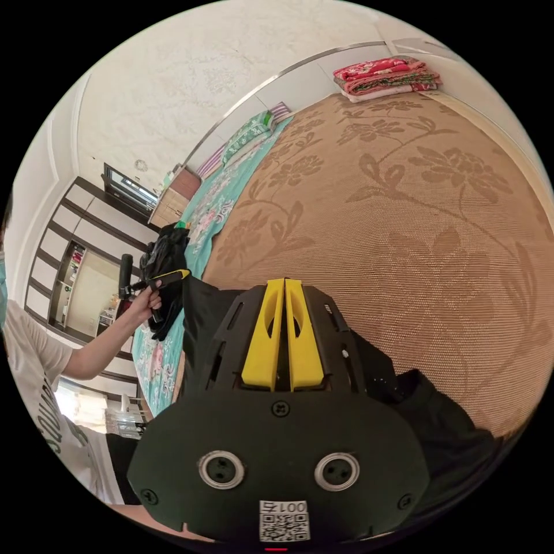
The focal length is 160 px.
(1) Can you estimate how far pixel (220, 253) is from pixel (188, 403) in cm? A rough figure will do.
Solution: about 44 cm
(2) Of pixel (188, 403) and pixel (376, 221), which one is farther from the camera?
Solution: pixel (376, 221)
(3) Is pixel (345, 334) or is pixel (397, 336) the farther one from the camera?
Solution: pixel (397, 336)
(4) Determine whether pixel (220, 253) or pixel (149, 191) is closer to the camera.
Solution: pixel (220, 253)
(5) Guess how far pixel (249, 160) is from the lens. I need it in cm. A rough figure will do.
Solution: about 72 cm
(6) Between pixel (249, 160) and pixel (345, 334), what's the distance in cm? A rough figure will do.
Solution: about 95 cm
